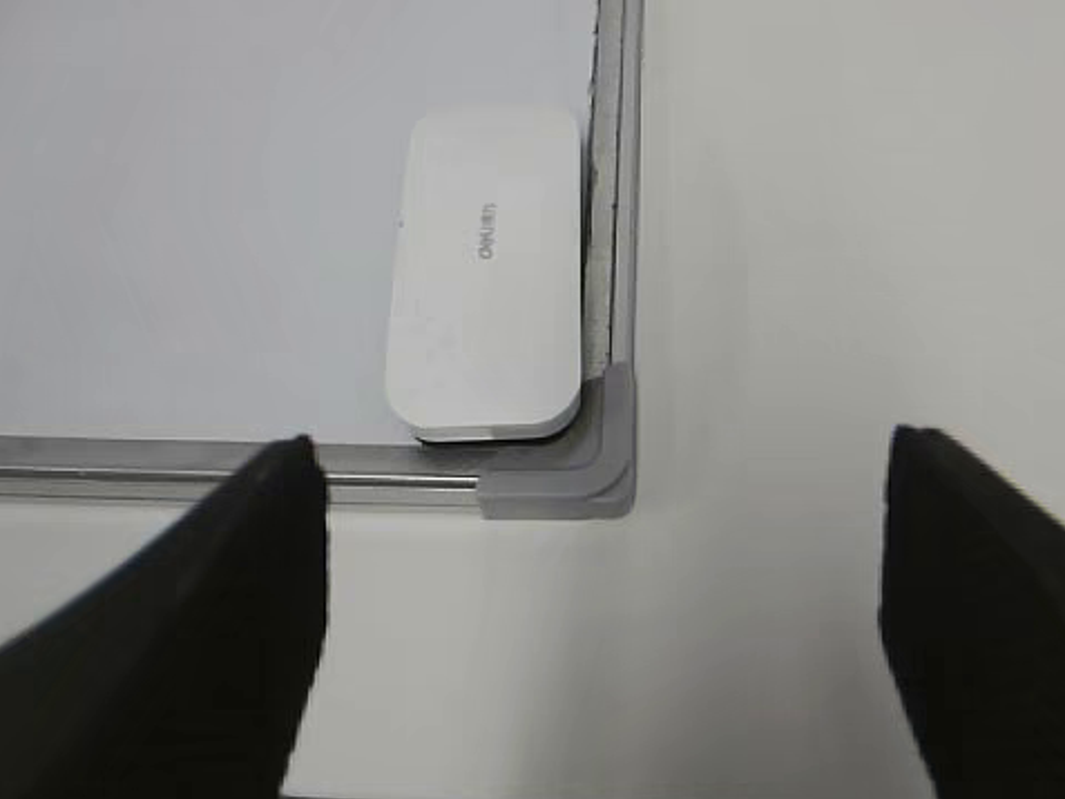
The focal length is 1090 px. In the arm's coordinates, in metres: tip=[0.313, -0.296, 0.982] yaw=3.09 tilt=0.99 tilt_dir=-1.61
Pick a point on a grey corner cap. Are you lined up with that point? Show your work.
Grey corner cap: at (577, 474)
Spot straight below the gripper: (599, 784)
Error right in the picture ≈ -0.005 m
Error up in the picture ≈ 0.087 m
Picture right, in the arm's axes = (cos(yaw), sin(yaw)) = (cos(3.09), sin(3.09)) = (-0.999, 0.052)
Picture up, in the arm's axes = (-sin(yaw), cos(yaw)) = (-0.052, -0.999)
Move = error right × picture right + error up × picture up = -0.005 × (-0.999, 0.052) + 0.087 × (-0.052, -0.999) = (0.000, -0.087) m
New position = tip + move = (0.313, -0.296) + (0.000, -0.087) = (0.313, -0.383) m
Distance to move = √(0.000² + (-0.087)²) = 0.087 m
Lined up (within 0.02 m)? 0.087 ≥ 0.02, so no
